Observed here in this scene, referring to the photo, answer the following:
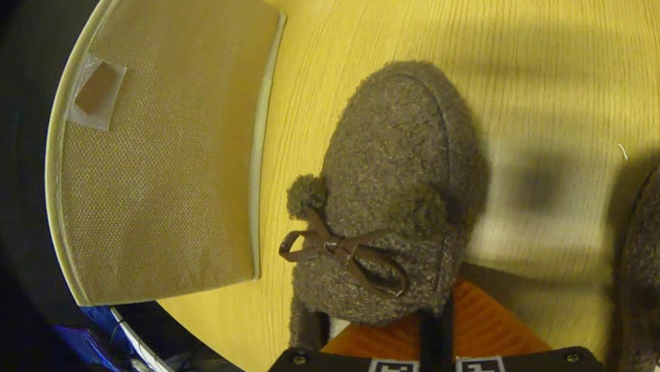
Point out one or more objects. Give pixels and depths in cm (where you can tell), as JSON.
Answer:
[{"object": "tan fabric storage box", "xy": [157, 137]}, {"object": "round wooden table", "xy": [558, 45], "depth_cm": 13.1}]

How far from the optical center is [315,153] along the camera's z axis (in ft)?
0.757

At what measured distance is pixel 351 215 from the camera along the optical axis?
0.121 meters

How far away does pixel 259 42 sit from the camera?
23.8cm

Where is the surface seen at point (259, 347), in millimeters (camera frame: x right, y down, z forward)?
(-94, 197, 287)

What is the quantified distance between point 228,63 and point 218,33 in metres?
0.029

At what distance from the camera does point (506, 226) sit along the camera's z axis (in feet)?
0.507

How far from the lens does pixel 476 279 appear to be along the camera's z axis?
0.165 m

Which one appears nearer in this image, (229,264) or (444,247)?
(444,247)

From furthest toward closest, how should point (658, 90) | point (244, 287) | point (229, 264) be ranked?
point (244, 287)
point (229, 264)
point (658, 90)

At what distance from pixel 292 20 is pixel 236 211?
0.203m

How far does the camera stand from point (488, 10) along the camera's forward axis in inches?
6.14

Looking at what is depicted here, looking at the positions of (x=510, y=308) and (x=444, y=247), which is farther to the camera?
(x=510, y=308)

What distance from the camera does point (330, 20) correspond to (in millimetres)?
230

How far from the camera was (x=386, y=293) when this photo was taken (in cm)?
10.4

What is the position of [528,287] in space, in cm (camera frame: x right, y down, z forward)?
(11.2, 7.5, 14.7)

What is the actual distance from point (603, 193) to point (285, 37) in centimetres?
29.5

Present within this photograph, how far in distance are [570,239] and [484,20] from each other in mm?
175
